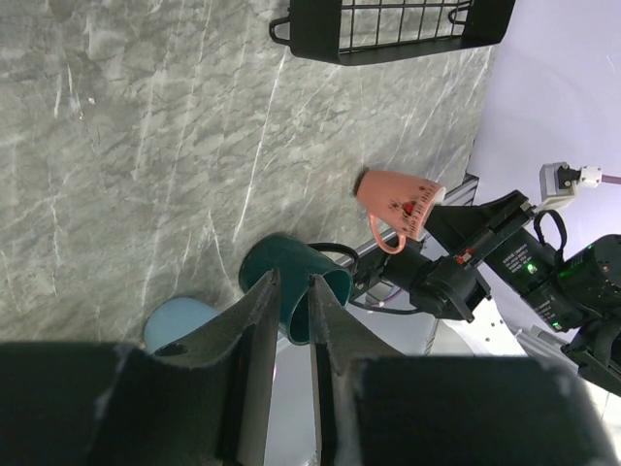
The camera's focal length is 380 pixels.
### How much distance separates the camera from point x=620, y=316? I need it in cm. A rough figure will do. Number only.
34

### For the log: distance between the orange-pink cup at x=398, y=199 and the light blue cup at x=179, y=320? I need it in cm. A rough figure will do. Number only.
26

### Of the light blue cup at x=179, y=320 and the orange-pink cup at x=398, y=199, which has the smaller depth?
light blue cup

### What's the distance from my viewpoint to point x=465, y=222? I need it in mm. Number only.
430

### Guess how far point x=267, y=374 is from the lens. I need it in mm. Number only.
105

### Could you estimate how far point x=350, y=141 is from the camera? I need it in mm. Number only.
426

